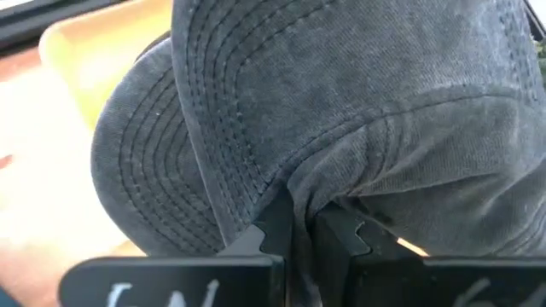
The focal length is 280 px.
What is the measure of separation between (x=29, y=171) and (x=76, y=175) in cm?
2.8

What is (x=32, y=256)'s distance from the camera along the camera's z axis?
0.184 metres

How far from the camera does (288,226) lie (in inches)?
2.96

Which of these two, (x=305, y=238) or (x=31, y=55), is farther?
(x=31, y=55)

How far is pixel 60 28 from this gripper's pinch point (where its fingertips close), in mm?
173

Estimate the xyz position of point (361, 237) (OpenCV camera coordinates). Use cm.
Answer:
(2.1, 2.0, 6.6)

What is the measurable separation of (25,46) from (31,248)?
14.6cm

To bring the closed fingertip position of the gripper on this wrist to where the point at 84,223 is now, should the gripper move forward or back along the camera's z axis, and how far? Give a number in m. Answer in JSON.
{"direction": "forward", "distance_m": 0.087}

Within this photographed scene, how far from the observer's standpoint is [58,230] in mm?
191

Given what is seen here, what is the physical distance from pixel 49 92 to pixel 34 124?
1.02 inches

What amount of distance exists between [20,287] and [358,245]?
228 mm

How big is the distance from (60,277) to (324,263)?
0.201 meters

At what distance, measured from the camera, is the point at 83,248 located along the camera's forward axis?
0.636 feet

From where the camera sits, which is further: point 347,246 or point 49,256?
point 49,256

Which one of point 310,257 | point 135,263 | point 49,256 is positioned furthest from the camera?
point 49,256

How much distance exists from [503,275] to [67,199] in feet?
0.790

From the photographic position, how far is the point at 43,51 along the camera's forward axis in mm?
158

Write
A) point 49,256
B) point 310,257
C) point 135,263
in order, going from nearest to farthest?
point 135,263 < point 310,257 < point 49,256

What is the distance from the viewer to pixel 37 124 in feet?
0.650

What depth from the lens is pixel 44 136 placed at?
19.8 centimetres

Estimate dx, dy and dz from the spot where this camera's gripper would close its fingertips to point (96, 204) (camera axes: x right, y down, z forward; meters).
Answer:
(-0.142, 0.016, 0.092)

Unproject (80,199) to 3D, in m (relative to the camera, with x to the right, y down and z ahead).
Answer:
(-0.142, 0.031, 0.199)

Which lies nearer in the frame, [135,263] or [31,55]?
[135,263]

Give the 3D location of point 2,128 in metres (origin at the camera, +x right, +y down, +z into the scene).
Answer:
(-0.190, -0.020, 0.191)

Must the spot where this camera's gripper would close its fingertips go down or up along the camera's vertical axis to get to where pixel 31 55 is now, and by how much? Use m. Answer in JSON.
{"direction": "up", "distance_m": 0.095}

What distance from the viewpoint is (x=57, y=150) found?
199 mm

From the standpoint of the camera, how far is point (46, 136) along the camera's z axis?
0.198 metres
